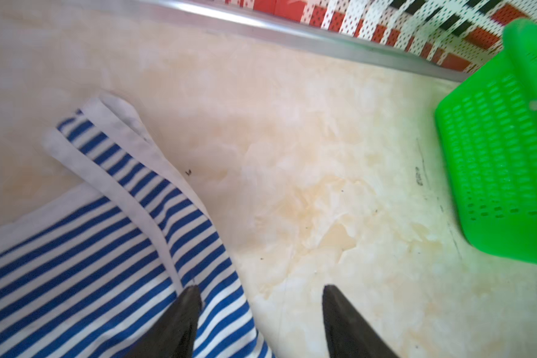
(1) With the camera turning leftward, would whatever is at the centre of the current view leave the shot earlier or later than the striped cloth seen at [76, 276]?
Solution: Earlier
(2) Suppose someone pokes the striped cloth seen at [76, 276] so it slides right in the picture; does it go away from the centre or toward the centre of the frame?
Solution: Toward the centre
